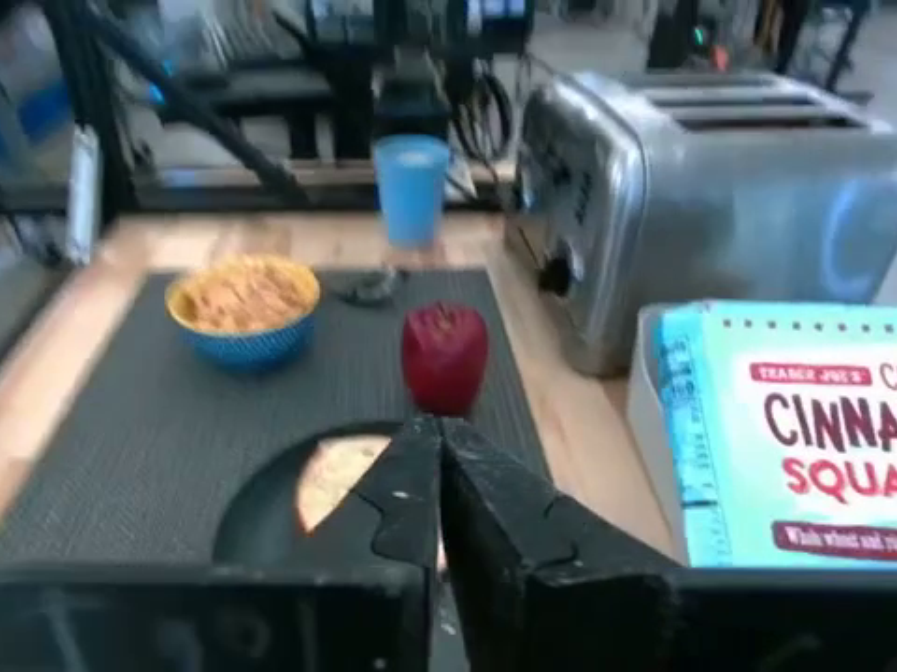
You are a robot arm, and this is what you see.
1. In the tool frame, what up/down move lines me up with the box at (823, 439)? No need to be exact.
down by 8 cm
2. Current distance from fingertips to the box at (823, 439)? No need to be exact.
25 cm
